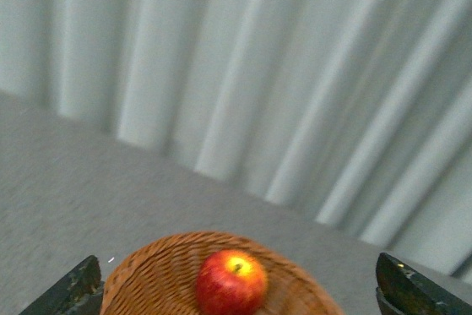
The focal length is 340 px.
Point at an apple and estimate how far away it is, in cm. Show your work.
Position in the image: (232, 279)
Endpoints: (203, 313), (257, 260)
Apparent size = sqrt((257 - 203)^2 + (313 - 260)^2) = 76 px
Real size ≈ 7.6 cm
Distance = focal length * real size / apparent size = 340 * 7.6 / 76 = 34.0 cm
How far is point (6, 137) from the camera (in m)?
0.565
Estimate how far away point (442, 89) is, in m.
0.487
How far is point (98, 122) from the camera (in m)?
0.696
